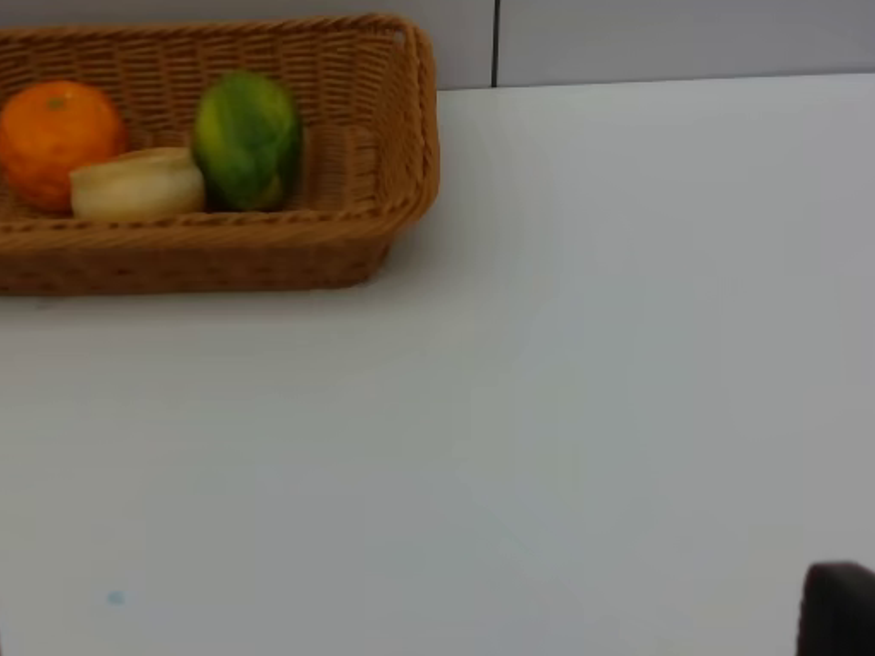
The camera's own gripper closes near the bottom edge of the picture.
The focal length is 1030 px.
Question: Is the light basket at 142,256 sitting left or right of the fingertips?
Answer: Left

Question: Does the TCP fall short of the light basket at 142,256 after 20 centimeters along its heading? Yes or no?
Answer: Yes

